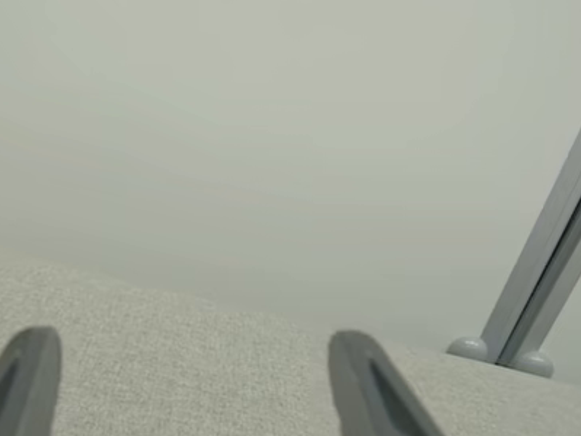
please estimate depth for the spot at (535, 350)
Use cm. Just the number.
75.4
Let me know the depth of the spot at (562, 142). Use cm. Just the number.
67.3
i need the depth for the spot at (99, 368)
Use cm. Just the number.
32.0
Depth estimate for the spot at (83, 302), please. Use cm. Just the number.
37.8
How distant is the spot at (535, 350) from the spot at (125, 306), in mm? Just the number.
511
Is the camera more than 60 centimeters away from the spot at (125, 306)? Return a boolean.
false
